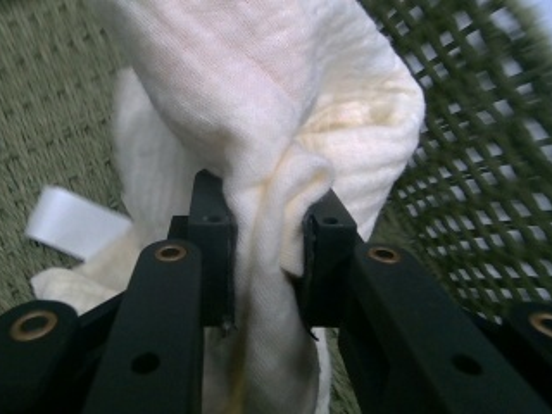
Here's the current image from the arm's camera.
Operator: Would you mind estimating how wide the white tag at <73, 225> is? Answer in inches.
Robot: 1.2
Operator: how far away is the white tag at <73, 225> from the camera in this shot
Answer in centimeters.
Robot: 20.4
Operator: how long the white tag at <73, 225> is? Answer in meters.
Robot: 0.046
